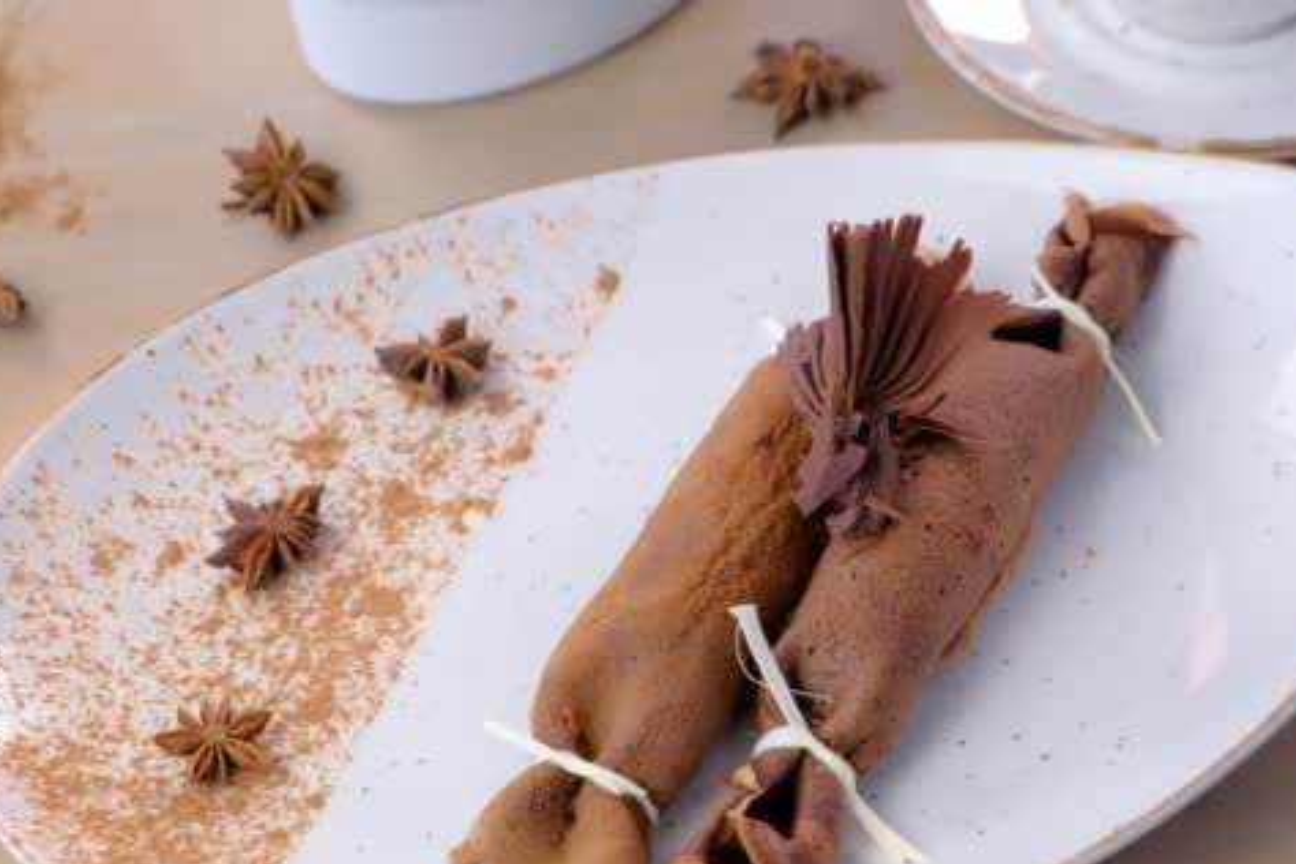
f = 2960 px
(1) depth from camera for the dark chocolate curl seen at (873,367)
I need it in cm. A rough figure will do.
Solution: 50
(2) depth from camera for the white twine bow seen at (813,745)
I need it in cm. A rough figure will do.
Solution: 48
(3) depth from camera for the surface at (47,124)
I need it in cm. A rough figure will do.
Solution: 66
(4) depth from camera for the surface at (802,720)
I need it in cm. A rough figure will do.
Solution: 49
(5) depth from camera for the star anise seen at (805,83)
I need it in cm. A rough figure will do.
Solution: 63
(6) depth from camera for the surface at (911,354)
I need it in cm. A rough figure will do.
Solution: 50
